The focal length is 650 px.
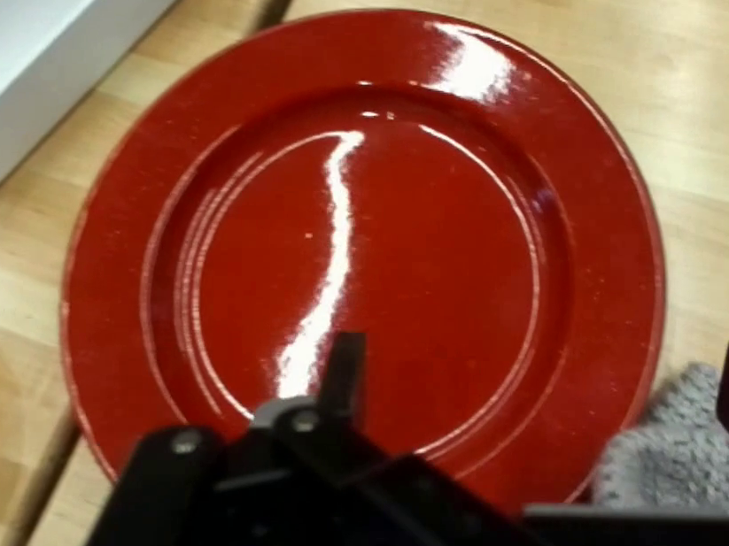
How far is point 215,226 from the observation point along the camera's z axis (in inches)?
12.57

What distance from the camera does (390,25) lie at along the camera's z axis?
12.44 inches

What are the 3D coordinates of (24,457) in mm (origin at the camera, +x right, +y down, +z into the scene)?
(-153, 84, 309)

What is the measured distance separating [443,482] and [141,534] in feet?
0.13

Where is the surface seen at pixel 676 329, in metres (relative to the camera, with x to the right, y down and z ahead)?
(0.133, 0.024, 0.265)

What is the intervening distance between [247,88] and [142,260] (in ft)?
0.32

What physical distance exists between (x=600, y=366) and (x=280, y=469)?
178mm

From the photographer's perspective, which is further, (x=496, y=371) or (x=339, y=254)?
(x=339, y=254)

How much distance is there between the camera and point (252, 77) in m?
0.32

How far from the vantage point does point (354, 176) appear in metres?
0.31

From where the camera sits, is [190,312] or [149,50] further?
[149,50]

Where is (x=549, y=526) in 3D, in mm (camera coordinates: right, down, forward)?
(26, 36, 88)

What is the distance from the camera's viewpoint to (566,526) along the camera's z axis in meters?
0.09

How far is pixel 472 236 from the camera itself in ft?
0.96

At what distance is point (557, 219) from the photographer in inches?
10.95

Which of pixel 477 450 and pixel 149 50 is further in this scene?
pixel 149 50

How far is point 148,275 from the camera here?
30.6 centimetres

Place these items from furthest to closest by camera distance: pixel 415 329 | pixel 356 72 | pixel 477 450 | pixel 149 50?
pixel 149 50 > pixel 356 72 > pixel 415 329 > pixel 477 450

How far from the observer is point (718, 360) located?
0.26 metres

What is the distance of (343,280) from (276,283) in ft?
0.10

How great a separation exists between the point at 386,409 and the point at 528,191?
116 millimetres

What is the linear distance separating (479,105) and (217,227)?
137 mm

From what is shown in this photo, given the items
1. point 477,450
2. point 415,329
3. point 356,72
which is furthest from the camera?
point 356,72
